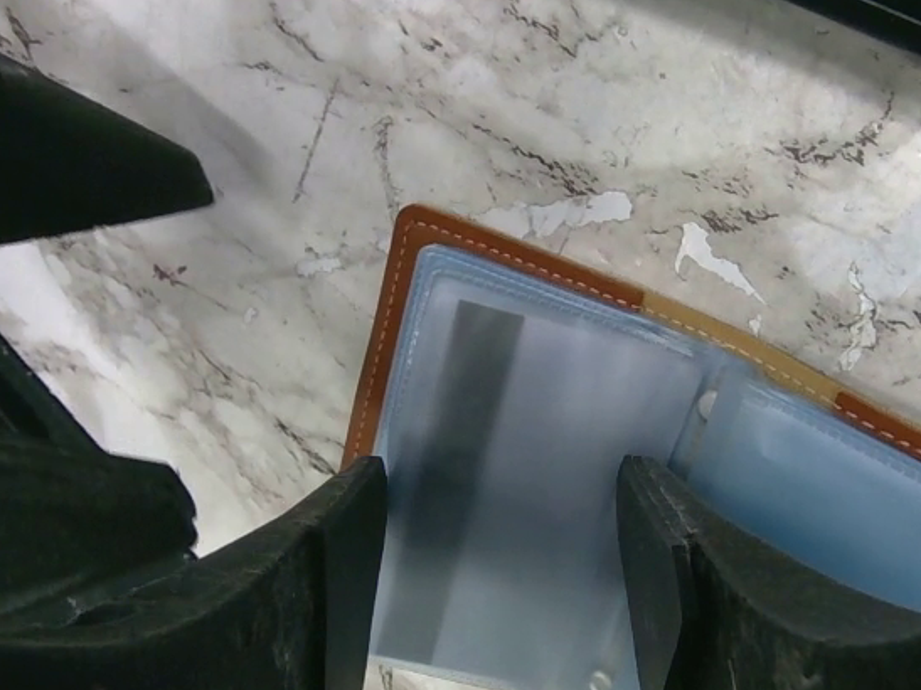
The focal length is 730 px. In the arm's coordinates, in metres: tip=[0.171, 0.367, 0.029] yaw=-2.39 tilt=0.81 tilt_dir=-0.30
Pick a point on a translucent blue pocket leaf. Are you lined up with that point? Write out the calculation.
Translucent blue pocket leaf: at (527, 460)
Where the gripper would land, going straight down: (505, 470)
Error right in the image ≈ 0.005 m
Error up in the image ≈ 0.004 m
Image right, in the arm's axes = (cos(yaw), sin(yaw)) = (cos(-2.39), sin(-2.39)) = (-0.731, -0.683)
Image up, in the arm's axes = (-sin(yaw), cos(yaw)) = (0.683, -0.731)
Move = error right × image right + error up × image up = 0.005 × (-0.731, -0.683) + 0.004 × (0.683, -0.731) = (-0.001, -0.006) m
New position = tip + move = (0.171, 0.367) + (-0.001, -0.006) = (0.170, 0.361) m
Distance to move = √((-0.001)² + (-0.006)²) = 0.006 m
Lined up (within 0.02 m)? 0.006 < 0.02, so yes
